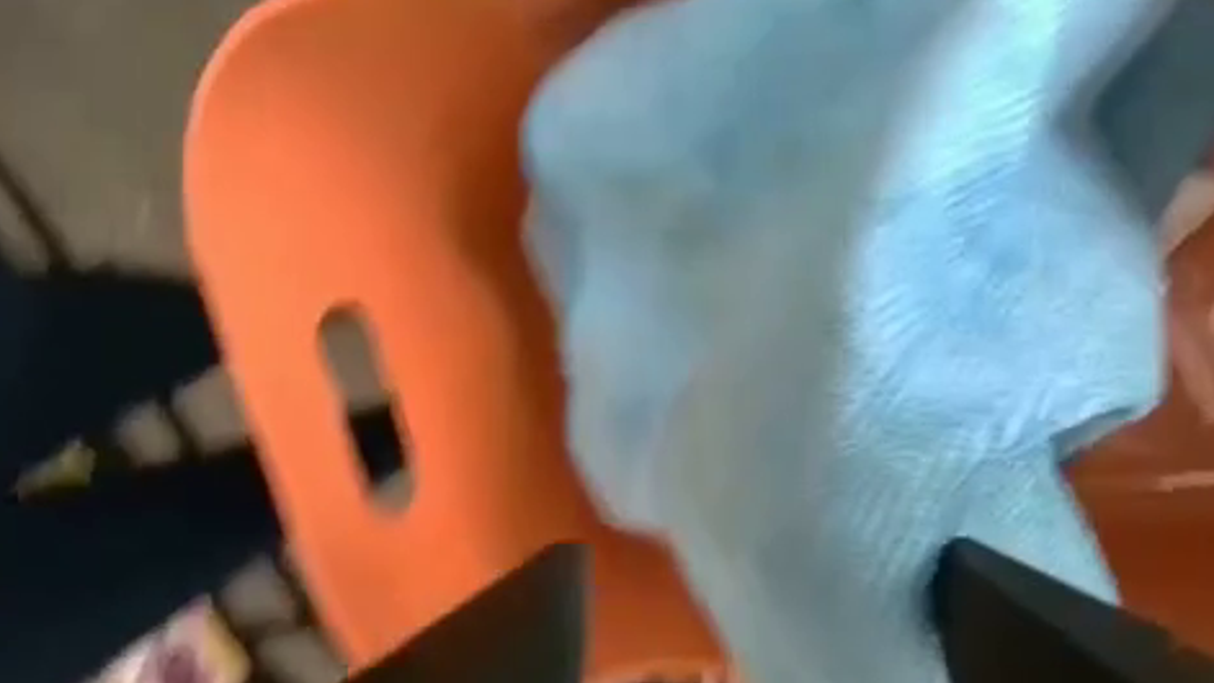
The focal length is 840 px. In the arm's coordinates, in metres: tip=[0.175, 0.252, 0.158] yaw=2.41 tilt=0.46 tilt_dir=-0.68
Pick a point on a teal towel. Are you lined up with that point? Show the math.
Teal towel: pixel (859, 305)
Spot straight below the gripper: (780, 564)
Gap right in the picture ≈ 0.006 m
Gap up in the picture ≈ 0.034 m
Picture right, in the arm's axes = (cos(yaw), sin(yaw)) = (cos(2.41), sin(2.41)) = (-0.744, 0.668)
Picture up, in the arm's axes = (-sin(yaw), cos(yaw)) = (-0.668, -0.744)
Move = gap right * picture right + gap up * picture up = 0.006 * (-0.744, 0.668) + 0.034 * (-0.668, -0.744) = (-0.027, -0.021) m
Goal = tip + move = (0.175, 0.252) + (-0.027, -0.021) = (0.148, 0.231) m
Distance to move = sqrt((-0.027)^2 + (-0.021)^2) = 0.034 m
Lined up (within 0.02 m)? 0.034 >= 0.02, so no
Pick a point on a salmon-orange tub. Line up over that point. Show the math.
Salmon-orange tub: pixel (295, 202)
Spot straight below the gripper: (780, 564)
Gap right in the picture ≈ -0.143 m
Gap up in the picture ≈ 0.035 m
Picture right, in the arm's axes = (cos(yaw), sin(yaw)) = (cos(2.41), sin(2.41)) = (-0.744, 0.668)
Picture up, in the arm's axes = (-sin(yaw), cos(yaw)) = (-0.668, -0.744)
Move = gap right * picture right + gap up * picture up = -0.143 * (-0.744, 0.668) + 0.035 * (-0.668, -0.744) = (0.083, -0.122) m
Goal = tip + move = (0.175, 0.252) + (0.083, -0.122) = (0.258, 0.130) m
Distance to move = sqrt(0.083^2 + (-0.122)^2) = 0.148 m
Lined up to begin with (within 0.02 m)? 0.148 >= 0.02, so no
